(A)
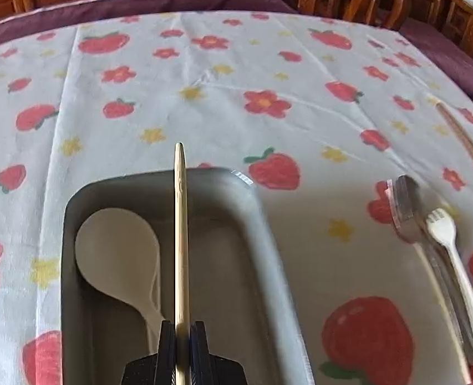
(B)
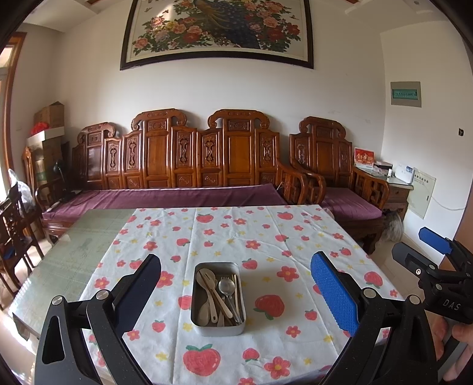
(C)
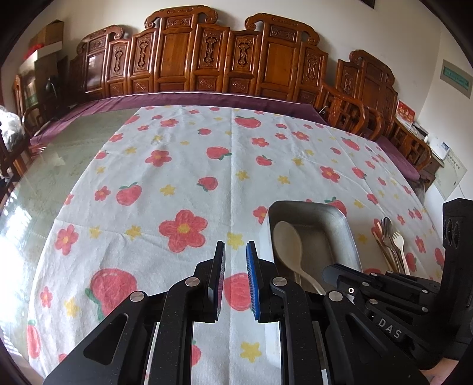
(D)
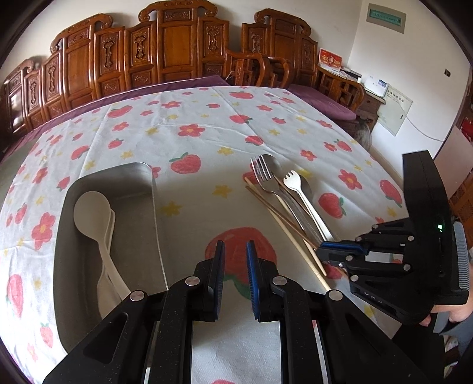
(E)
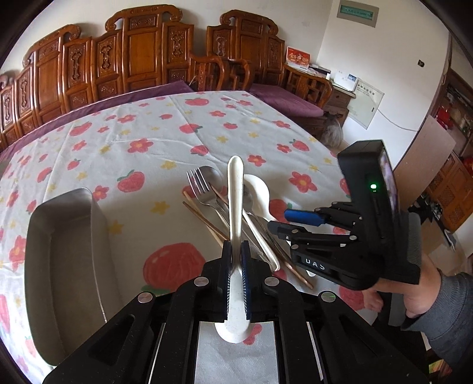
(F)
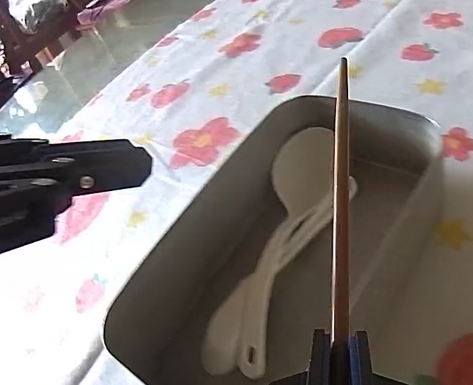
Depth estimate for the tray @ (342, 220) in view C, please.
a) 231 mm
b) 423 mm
a
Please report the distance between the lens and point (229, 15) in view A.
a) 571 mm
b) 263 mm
a
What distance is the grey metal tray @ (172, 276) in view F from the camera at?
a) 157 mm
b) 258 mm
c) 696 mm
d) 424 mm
b
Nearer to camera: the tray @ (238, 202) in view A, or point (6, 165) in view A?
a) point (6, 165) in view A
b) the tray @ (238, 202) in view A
b
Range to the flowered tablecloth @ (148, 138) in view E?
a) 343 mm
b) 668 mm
a
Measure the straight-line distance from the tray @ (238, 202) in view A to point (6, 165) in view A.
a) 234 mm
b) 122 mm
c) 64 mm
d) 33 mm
a
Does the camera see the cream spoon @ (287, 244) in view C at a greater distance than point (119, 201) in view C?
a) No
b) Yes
a
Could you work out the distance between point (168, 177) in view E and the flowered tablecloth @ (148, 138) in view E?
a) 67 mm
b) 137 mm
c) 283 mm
b
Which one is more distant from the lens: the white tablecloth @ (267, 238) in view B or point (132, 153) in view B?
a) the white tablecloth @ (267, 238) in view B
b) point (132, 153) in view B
b
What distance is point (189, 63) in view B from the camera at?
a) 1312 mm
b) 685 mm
a
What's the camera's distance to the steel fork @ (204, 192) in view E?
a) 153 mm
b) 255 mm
b
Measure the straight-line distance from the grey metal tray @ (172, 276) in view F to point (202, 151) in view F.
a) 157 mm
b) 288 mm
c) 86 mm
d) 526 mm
a
